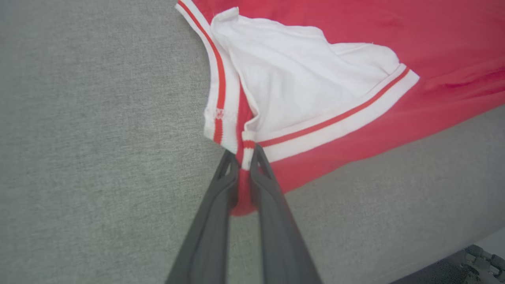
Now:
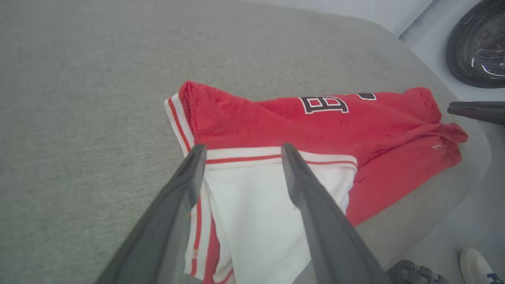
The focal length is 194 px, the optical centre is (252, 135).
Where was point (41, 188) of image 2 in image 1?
[93, 113]
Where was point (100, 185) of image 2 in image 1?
[146, 114]
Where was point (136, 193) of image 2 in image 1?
[181, 124]
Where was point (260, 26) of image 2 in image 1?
out of view
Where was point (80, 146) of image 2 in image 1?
[127, 74]
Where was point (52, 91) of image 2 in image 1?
[101, 20]
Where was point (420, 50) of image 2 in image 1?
out of view
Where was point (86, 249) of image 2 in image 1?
[134, 174]
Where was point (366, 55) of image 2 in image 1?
out of view
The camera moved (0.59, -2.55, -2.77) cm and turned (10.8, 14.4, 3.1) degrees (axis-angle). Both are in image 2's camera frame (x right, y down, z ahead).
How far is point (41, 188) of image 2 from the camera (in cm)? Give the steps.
In image 1: (93, 113)
Lens distortion: too large to triangulate
Depth by eye ≈ 13.6 cm
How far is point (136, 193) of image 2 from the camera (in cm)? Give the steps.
In image 1: (181, 124)
Lens distortion: small
Without the rotation = (181, 124) rotated by (-10.8, -14.4, -3.1) degrees = (118, 168)
Disparity in y = 168 - 193 = -25 px
Pixels from centre = 168 - 135 = 33 px
Depth = (focal length · move down - pixels from centre · move ahead) / disparity = (194 · (-2.55) - 33 · (-2.77)) / (-25) = (-494.7 - (-91.41)) / (-25) = -403.29 / (-25) = 16.1 cm
